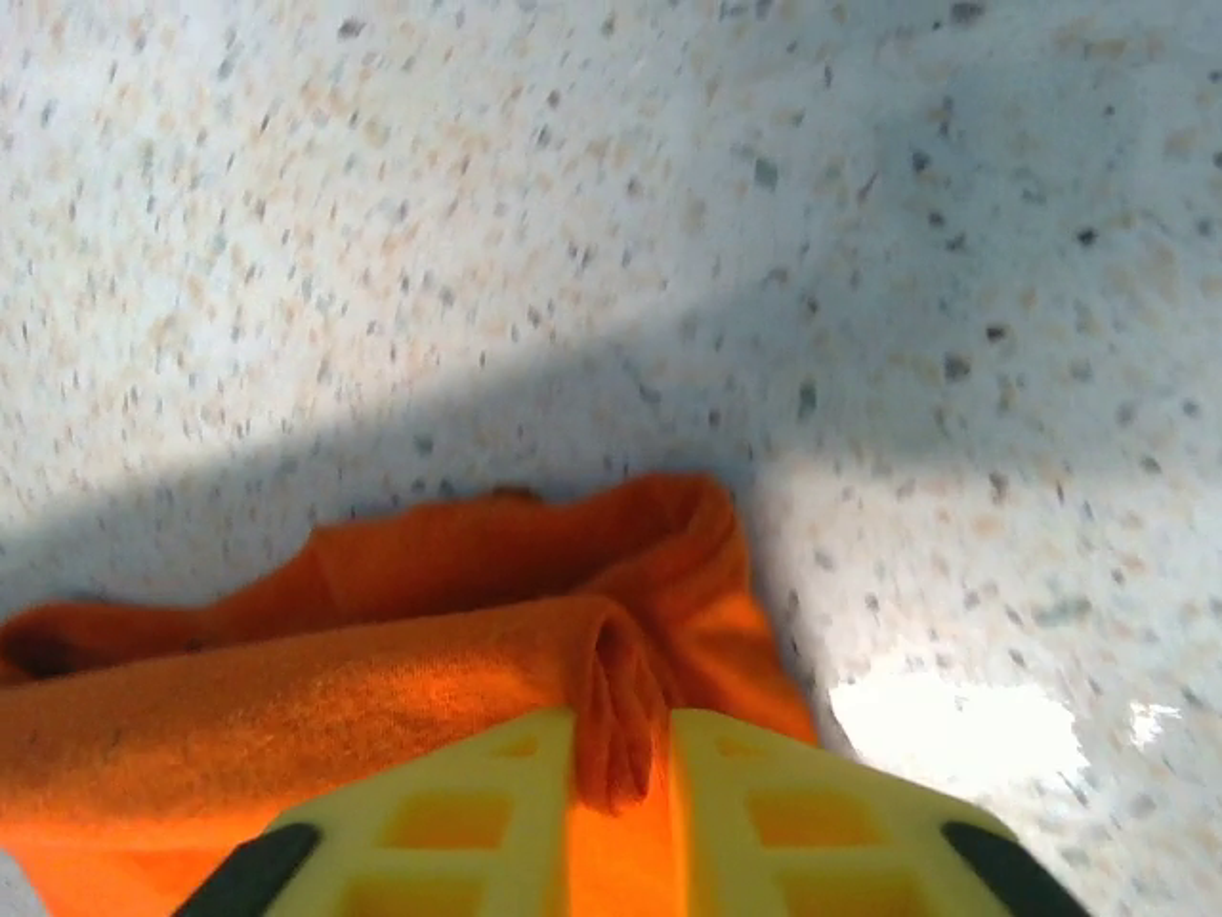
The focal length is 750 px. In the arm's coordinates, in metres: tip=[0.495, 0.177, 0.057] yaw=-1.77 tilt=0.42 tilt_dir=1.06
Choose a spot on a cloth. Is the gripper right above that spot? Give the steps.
Cloth: pixel (163, 730)
Going straight down, the gripper lands at: (666, 677)
Error right in the picture ≈ -0.087 m
Error up in the picture ≈ -0.023 m
Picture right, in the arm's axes = (cos(yaw), sin(yaw)) = (cos(-1.77), sin(-1.77)) = (-0.198, -0.980)
Picture up, in the arm's axes = (-sin(yaw), cos(yaw)) = (0.980, -0.198)
Move = error right * picture right + error up * picture up = -0.087 * (-0.198, -0.980) + (-0.023) * (0.980, -0.198) = (-0.005, 0.090) m
Goal = tip + move = (0.495, 0.177) + (-0.005, 0.090) = (0.490, 0.267) m
Length of the move = sqrt((-0.005)^2 + 0.090^2) = 0.090 m
Lined up (within 0.02 m)? 0.090 >= 0.02, so no
